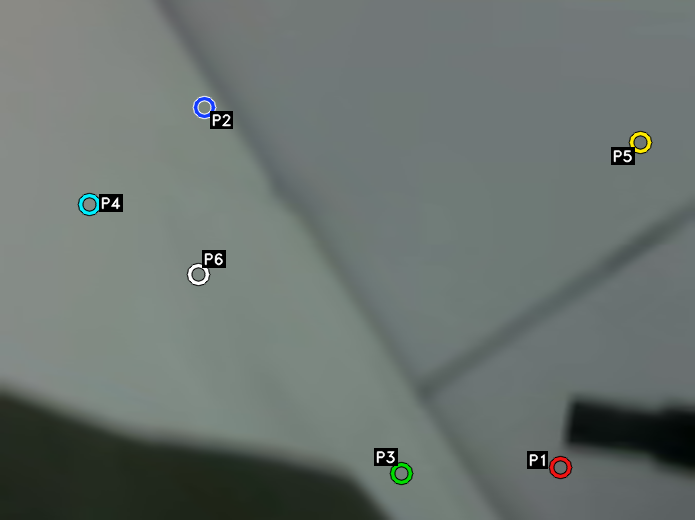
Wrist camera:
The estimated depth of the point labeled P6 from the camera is 638 mm.
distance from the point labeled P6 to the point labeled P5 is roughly 320 mm
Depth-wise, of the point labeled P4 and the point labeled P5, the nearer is the point labeled P4.
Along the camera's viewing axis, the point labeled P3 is 708 mm out.
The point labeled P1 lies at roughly 806 mm from the camera.
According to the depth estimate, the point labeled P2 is 857 mm from the camera.
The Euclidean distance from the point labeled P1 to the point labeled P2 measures 337 mm.
